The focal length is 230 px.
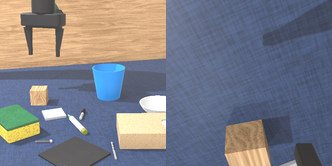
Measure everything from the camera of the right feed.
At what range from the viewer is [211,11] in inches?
7.43

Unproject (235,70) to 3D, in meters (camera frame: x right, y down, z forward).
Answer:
(-0.013, -0.012, 0.219)

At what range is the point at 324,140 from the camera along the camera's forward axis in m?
0.27

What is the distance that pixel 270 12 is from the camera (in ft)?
0.63

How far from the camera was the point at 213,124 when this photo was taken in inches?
9.96

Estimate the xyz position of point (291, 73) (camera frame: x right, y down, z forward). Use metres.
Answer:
(0.040, -0.009, 0.224)

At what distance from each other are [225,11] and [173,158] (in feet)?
0.64

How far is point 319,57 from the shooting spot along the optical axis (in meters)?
0.22

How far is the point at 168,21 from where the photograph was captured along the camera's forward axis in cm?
19.1

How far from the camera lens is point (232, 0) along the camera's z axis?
185 millimetres

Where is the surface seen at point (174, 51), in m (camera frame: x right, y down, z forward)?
(-0.068, -0.029, 0.205)

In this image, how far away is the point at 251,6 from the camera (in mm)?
188

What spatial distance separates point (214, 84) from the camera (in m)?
0.23
